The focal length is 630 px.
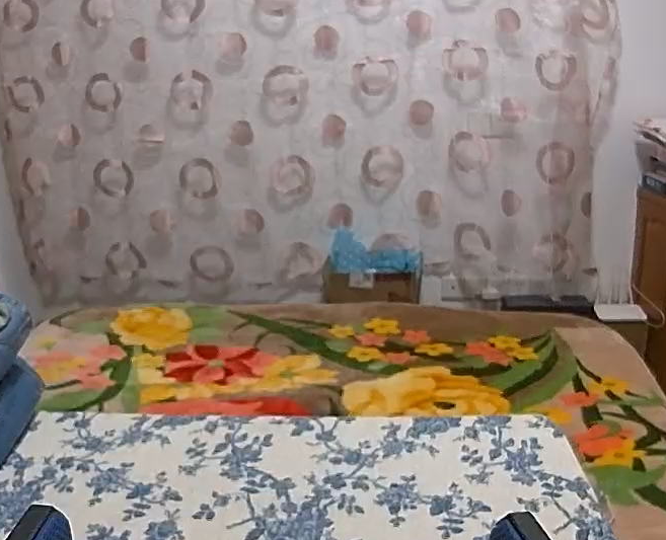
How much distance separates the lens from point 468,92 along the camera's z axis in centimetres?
208.3

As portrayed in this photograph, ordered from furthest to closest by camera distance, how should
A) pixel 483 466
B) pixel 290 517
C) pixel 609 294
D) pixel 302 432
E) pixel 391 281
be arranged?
pixel 609 294
pixel 391 281
pixel 302 432
pixel 483 466
pixel 290 517

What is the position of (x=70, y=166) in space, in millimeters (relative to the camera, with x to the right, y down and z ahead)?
(-981, -412, 2201)

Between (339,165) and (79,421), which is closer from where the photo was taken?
(79,421)

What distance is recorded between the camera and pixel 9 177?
87.23 inches

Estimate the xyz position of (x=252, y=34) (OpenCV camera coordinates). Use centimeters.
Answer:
(-26.5, -83.0, 207.1)

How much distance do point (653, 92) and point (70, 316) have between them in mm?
2109

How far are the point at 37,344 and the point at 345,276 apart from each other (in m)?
1.071

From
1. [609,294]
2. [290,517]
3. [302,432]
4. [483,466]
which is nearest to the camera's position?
[290,517]

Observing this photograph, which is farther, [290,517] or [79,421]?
[79,421]

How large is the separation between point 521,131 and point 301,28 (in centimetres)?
83.4

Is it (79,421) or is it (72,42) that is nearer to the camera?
(79,421)

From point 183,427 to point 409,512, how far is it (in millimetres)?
224

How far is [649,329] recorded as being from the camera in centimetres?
208.1

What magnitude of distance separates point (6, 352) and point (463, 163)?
6.116ft

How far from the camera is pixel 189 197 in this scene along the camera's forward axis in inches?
87.77

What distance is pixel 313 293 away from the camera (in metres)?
2.309

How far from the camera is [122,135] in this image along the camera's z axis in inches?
85.41

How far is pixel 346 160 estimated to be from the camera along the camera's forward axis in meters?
2.184

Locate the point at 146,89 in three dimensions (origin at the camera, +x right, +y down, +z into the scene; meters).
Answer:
(-0.657, -0.665, 2.123)

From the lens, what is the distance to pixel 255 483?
454mm

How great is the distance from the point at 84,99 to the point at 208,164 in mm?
537

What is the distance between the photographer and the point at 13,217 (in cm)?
226.9
